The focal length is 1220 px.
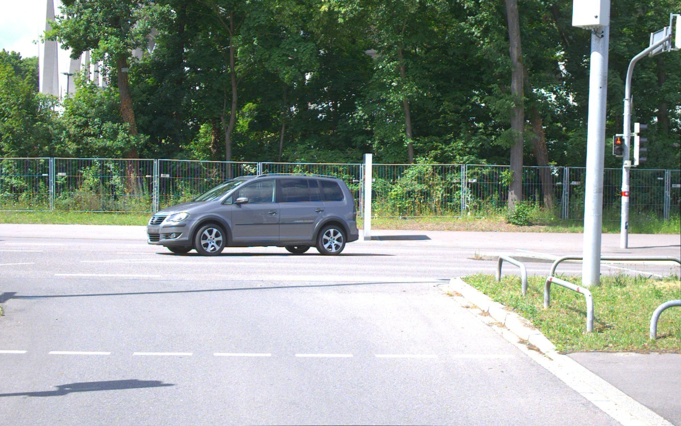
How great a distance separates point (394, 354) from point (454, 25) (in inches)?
1470

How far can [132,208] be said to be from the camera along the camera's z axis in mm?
41477

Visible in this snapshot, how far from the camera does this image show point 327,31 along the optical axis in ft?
140

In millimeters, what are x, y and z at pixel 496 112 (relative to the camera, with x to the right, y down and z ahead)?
(5660, -3428, 43375)

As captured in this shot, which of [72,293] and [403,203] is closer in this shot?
[72,293]

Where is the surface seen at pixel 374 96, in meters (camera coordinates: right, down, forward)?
(1.41, -4.28, 46.86)

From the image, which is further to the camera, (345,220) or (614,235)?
(614,235)

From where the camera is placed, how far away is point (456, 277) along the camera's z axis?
734 inches

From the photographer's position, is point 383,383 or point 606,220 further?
point 606,220

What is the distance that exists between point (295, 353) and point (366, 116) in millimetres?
34475

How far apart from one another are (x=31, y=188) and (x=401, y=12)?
14424mm

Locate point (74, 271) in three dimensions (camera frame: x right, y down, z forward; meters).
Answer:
(-4.02, 0.94, 18.54)

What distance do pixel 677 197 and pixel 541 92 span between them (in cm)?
587

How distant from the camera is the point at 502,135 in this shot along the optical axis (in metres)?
43.1

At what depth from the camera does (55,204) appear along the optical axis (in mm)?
41638

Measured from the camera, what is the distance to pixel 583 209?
138 ft

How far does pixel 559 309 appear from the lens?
515 inches

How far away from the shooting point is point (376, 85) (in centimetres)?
4910

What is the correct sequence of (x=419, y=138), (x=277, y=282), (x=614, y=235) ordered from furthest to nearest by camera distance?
(x=419, y=138) > (x=614, y=235) > (x=277, y=282)

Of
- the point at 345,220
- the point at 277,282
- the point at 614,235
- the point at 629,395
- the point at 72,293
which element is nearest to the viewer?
the point at 629,395

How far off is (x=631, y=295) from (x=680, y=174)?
28415mm

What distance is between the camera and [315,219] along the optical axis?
81.1 feet

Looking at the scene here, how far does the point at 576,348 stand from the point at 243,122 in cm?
3530
